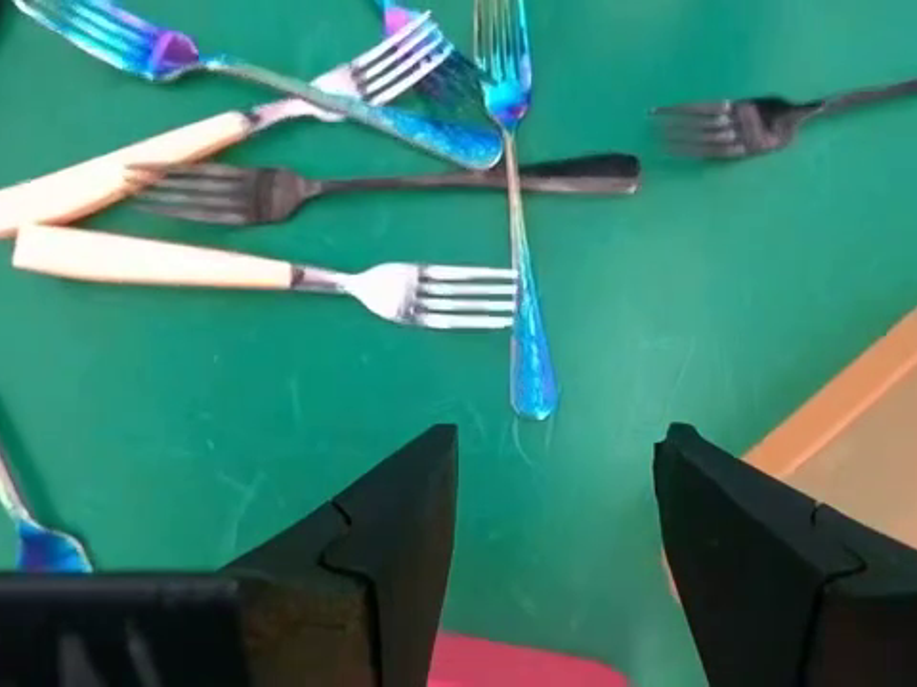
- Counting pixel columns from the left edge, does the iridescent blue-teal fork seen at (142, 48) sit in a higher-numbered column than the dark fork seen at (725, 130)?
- no
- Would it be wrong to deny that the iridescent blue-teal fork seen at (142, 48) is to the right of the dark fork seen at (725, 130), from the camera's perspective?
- no
